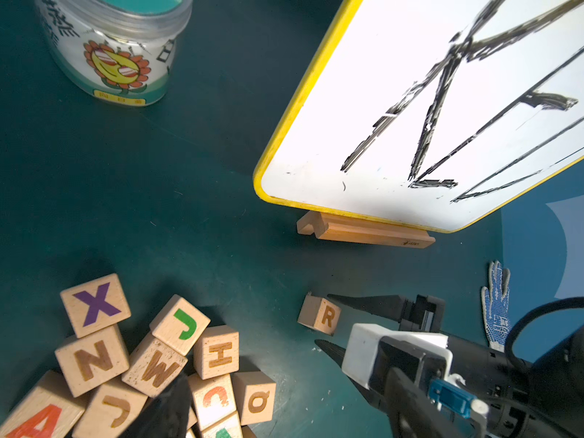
fingertip advance needed to reach the round labelled jar - 0.103 m
fingertip advance needed to reach the wooden stand at (333,227) - 0.142 m
fingertip advance needed to reach the whiteboard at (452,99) - 0.117 m
the wooden stand at (333,227) horizontal side vs hand - right
lateral and vertical TCP move to the whiteboard - 0.108 m to the right, then 0.091 m up
planar TCP move to the round labelled jar - 0.095 m to the left, then 0.117 m up
